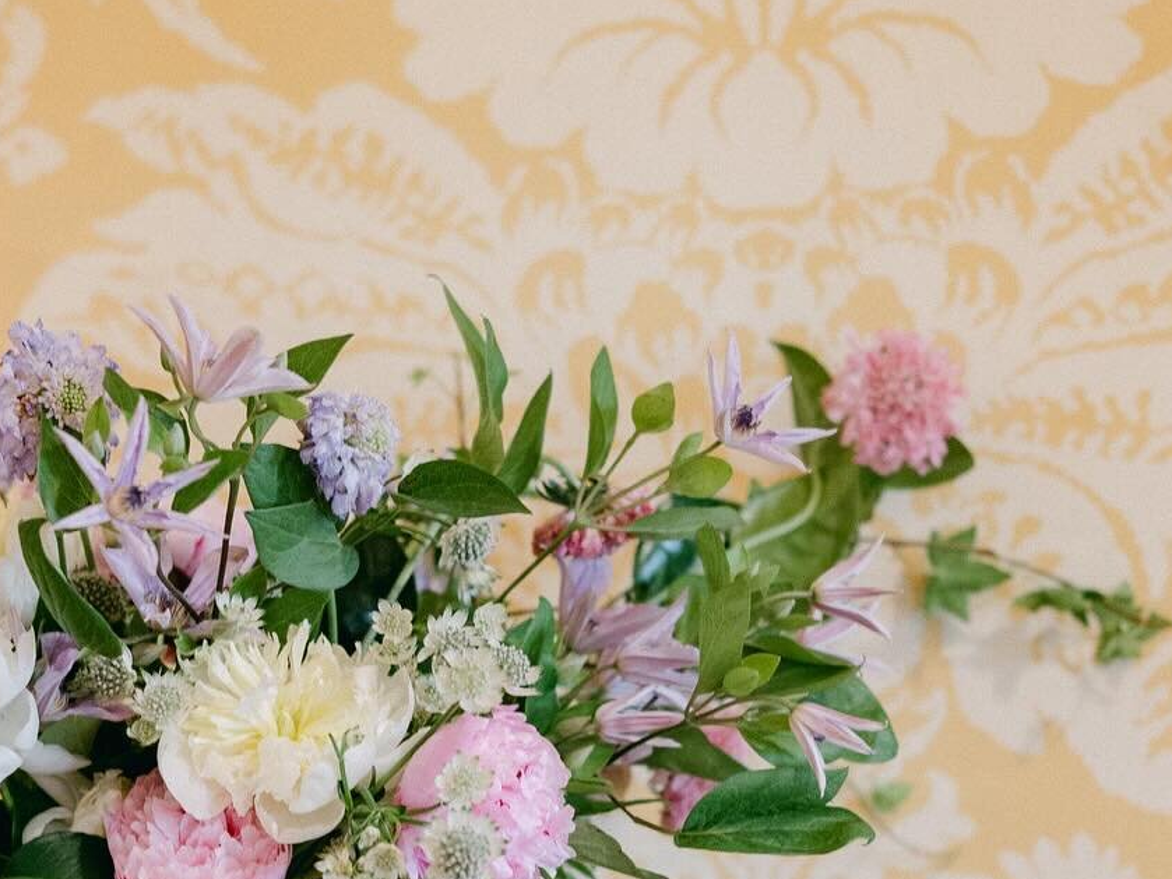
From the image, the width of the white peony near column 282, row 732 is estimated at 0.09 metres.
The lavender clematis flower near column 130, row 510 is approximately 0.07 metres in width.
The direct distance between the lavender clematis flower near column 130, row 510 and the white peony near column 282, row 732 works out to 0.09 metres.
